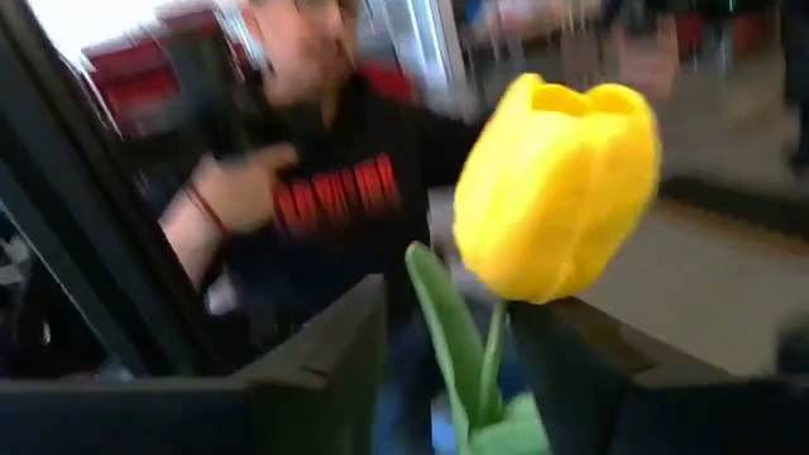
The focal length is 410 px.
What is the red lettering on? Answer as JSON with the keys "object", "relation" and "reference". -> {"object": "red lettering", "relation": "on", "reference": "person's dark top"}
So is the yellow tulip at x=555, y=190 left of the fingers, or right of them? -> Right
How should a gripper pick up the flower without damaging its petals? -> Grip it gently by the green stem below the bloom and avoid squeezing the petals.
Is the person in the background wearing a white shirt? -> No, it's dark.
